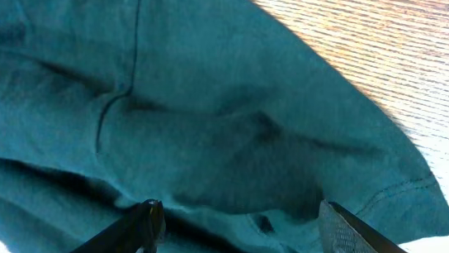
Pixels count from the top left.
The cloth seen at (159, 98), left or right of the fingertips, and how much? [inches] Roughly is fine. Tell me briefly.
Taken left-right from the claw, the cloth seen at (159, 98) is located 2 in left.
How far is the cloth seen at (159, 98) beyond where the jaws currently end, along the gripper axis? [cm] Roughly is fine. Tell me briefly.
The approach depth from the fingertips to the cloth seen at (159, 98) is about 7 cm.
